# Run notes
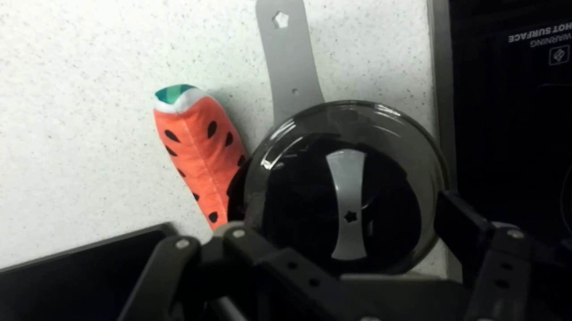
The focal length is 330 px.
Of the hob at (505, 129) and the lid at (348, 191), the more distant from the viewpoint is the hob.
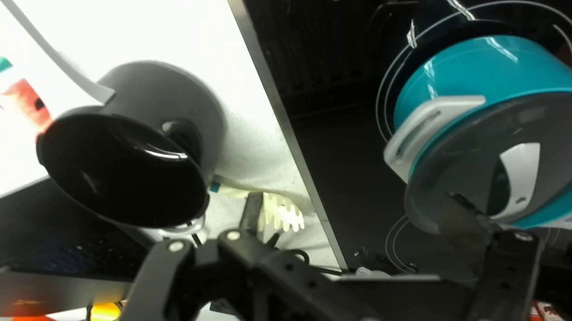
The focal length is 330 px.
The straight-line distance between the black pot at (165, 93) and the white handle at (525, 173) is 21.8 cm.
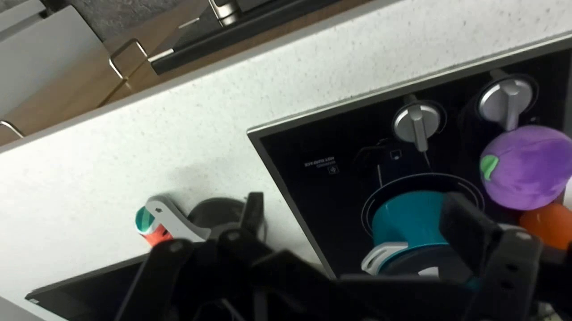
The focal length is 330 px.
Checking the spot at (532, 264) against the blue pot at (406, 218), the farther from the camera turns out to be the blue pot at (406, 218).
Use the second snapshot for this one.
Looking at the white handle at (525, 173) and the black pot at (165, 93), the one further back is the black pot.
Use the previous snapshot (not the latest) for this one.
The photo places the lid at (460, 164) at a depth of 17.2 cm.
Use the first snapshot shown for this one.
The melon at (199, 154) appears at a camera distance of 20.5 cm.
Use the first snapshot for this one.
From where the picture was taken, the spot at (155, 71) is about 24.1 cm away.
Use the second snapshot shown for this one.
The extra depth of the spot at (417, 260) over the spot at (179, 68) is 15.8 cm.
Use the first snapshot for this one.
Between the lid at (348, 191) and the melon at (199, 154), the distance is 9.8 cm.
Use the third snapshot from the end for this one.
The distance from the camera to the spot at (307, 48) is 22.0 cm.
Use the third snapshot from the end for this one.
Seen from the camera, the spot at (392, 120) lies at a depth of 15.8 cm.
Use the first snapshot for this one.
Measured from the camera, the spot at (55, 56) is 24.7 cm away.
